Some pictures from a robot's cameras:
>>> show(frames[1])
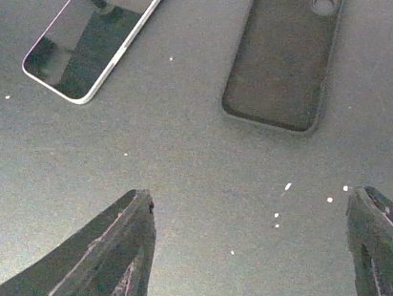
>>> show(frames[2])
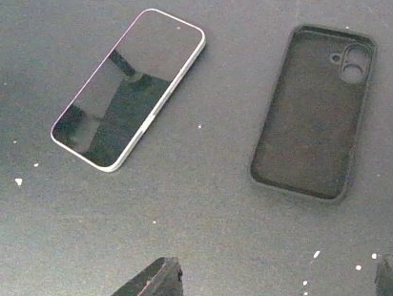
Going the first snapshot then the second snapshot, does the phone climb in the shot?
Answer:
no
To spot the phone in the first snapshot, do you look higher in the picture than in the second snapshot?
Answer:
yes
